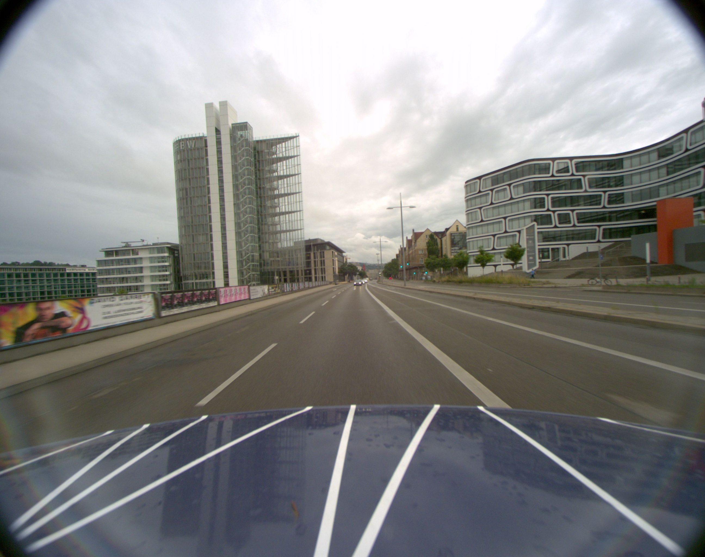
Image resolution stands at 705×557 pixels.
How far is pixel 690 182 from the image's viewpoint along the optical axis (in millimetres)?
42587

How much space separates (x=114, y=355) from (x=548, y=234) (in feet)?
239

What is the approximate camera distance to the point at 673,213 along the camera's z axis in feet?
103

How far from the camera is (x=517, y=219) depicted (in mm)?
53841

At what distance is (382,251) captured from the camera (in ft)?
245

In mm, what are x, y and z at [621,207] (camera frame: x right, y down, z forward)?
(55439, -15154, 51225)

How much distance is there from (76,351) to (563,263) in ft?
184

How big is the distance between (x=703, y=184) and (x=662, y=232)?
2210cm

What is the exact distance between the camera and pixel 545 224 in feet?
169

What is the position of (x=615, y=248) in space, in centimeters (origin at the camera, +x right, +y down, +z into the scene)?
(4778, -594, 4522)

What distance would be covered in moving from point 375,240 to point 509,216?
34237mm

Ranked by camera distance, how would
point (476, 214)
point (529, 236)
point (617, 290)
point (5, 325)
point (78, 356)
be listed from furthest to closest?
1. point (476, 214)
2. point (529, 236)
3. point (617, 290)
4. point (78, 356)
5. point (5, 325)

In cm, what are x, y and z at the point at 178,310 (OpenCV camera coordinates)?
(-682, 114, 960)

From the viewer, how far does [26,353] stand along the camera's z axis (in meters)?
5.14

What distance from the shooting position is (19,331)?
16.4 feet

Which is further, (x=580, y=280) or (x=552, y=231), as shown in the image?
(x=552, y=231)

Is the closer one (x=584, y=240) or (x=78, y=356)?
(x=78, y=356)

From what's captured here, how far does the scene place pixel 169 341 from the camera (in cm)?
693

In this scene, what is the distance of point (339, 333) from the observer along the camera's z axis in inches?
305

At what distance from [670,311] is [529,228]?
1612 inches

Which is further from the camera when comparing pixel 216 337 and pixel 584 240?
pixel 584 240

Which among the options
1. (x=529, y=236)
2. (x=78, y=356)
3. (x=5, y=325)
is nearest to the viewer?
(x=5, y=325)

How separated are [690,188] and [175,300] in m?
74.5
